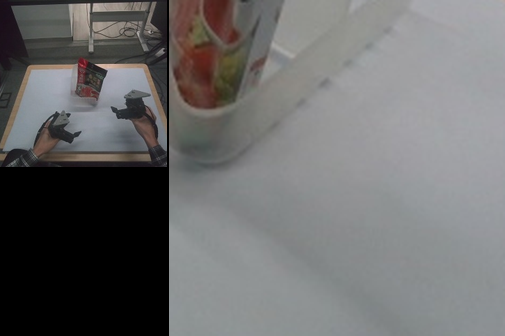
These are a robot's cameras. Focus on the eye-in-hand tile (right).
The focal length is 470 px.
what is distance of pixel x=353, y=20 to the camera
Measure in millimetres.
266 millimetres
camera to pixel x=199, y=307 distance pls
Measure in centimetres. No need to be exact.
20 centimetres
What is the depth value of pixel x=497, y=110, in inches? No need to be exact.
12 inches
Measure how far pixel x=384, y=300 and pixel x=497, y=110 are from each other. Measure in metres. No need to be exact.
0.15 metres
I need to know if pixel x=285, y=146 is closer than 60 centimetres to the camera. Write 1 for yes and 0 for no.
1
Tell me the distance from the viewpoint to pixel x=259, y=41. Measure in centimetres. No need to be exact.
19 centimetres
